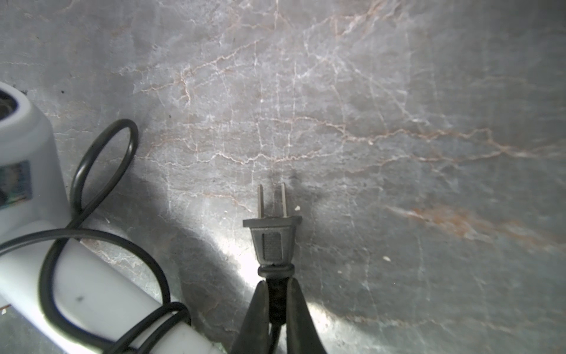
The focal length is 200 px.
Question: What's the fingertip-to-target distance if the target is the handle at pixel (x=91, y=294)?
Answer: Something like 3.7 inches.

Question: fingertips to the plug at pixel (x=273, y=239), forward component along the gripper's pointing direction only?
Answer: Around 0.3 inches forward.

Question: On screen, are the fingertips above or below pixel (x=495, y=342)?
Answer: In the 2D image, the fingertips are above pixel (x=495, y=342).

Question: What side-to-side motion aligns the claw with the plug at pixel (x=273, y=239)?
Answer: 0.1 inches to the left, more or less.

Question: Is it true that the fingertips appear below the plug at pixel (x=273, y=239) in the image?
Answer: Yes.

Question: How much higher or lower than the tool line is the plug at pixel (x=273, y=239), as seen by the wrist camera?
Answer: Move 0.9 inches up.

